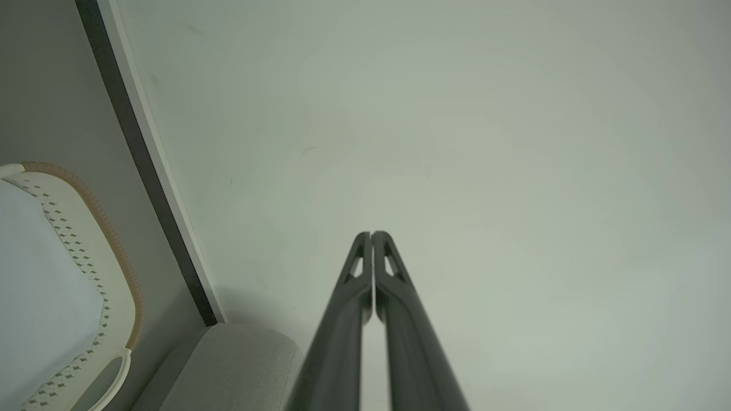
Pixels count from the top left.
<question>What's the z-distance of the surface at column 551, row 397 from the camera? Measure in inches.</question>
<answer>39.7</answer>
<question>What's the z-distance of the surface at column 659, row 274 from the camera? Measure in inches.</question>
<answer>27.1</answer>
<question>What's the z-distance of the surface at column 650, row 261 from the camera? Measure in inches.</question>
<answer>26.5</answer>
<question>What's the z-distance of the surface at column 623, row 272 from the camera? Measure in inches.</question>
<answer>27.3</answer>
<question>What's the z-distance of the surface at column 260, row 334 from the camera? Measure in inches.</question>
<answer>26.8</answer>
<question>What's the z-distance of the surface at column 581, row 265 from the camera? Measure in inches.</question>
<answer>27.2</answer>
